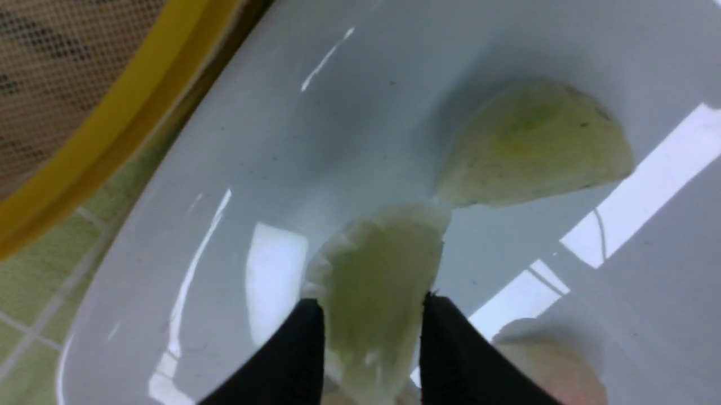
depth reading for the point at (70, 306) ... 15.6 centimeters
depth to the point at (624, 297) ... 17.1 centimeters
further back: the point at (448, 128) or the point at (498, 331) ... the point at (498, 331)
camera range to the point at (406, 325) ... 12.6 centimeters
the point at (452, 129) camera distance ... 14.3 centimeters
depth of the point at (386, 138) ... 14.2 centimeters
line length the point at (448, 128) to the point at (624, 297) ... 8.7 centimeters
